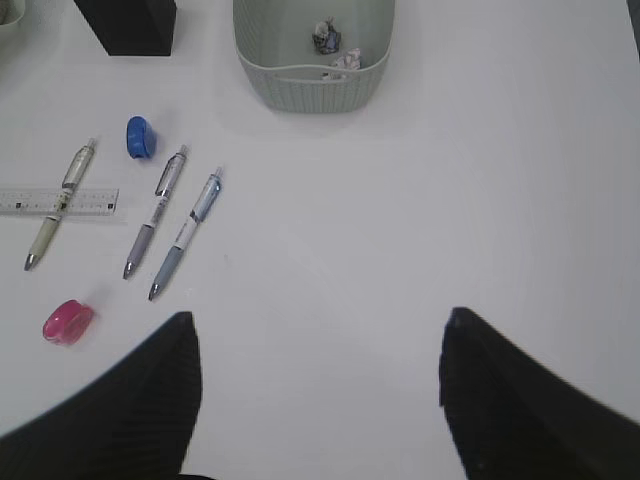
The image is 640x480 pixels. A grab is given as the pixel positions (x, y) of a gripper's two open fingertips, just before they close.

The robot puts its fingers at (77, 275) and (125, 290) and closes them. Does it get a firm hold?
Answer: No

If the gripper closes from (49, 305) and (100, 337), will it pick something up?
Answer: Yes

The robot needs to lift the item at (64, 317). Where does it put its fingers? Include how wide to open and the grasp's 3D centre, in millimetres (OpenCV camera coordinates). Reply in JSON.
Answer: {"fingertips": [[52, 304], [94, 344]], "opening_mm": 58, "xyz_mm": [-231, 96, 460]}

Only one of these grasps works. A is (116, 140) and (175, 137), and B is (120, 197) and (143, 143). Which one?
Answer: A

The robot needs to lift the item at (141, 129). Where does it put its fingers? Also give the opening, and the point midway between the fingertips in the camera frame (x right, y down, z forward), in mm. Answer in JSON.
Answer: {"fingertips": [[135, 177], [154, 114]], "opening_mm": 75, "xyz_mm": [-187, -80, 521]}

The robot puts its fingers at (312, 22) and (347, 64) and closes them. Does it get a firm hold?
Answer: No

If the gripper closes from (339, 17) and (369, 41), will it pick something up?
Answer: No

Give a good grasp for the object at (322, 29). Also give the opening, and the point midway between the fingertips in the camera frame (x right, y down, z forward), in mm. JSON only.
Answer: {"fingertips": [[313, 30], [342, 54]], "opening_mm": 48, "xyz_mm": [6, -204, 563]}

